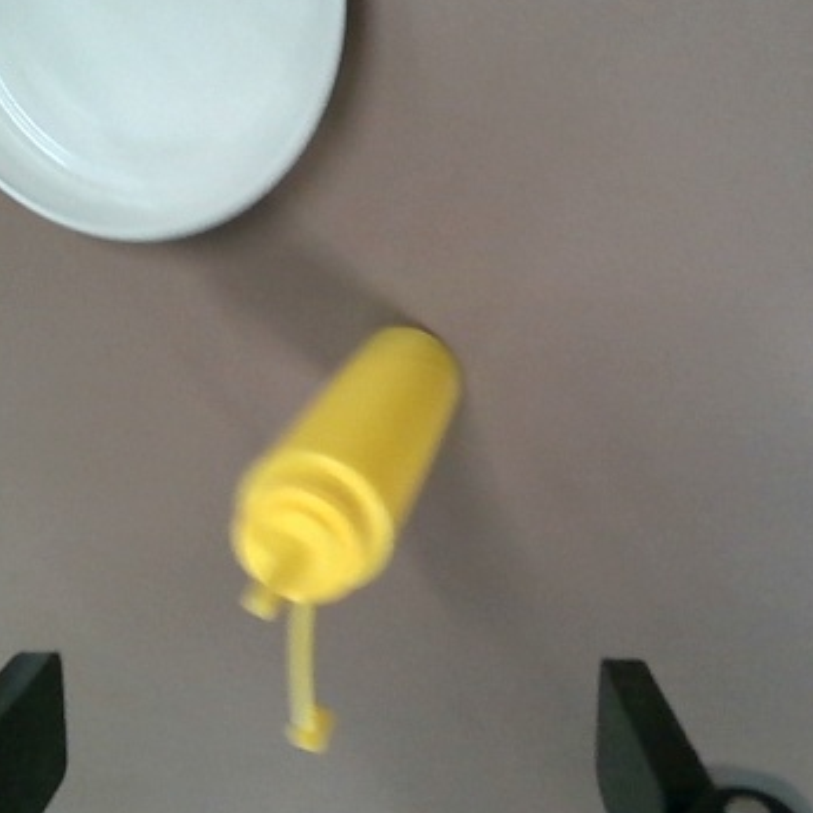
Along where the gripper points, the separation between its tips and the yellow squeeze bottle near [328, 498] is 11 centimetres.
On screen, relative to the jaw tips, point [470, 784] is lower.
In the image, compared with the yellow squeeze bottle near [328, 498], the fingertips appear lower.
